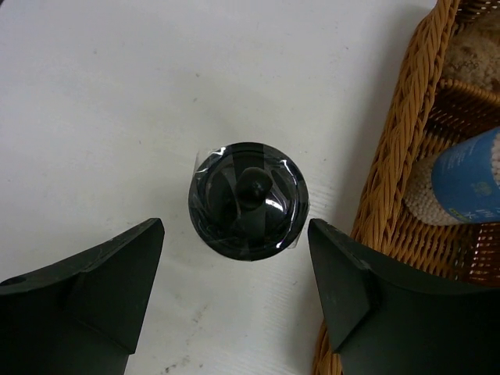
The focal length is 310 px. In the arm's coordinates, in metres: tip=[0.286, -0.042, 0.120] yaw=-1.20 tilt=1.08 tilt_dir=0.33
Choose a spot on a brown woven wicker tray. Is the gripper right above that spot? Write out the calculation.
Brown woven wicker tray: at (443, 254)
Where the gripper would land: (234, 225)
Error right in the picture ≈ 0.182 m
Error up in the picture ≈ -0.015 m
Picture right, in the arm's axes = (cos(yaw), sin(yaw)) = (cos(-1.20), sin(-1.20)) = (0.362, -0.932)
Picture up, in the arm's axes = (-sin(yaw), cos(yaw)) = (0.932, 0.362)
Move = error right × picture right + error up × picture up = 0.182 × (0.362, -0.932) + (-0.015) × (0.932, 0.362) = (0.052, -0.175) m
Target = tip + move = (0.286, -0.042) + (0.052, -0.175) = (0.338, -0.217) m
Length of the move = √(0.052² + (-0.175)²) = 0.183 m
Lined up (within 0.02 m)? 0.183 ≥ 0.02, so no
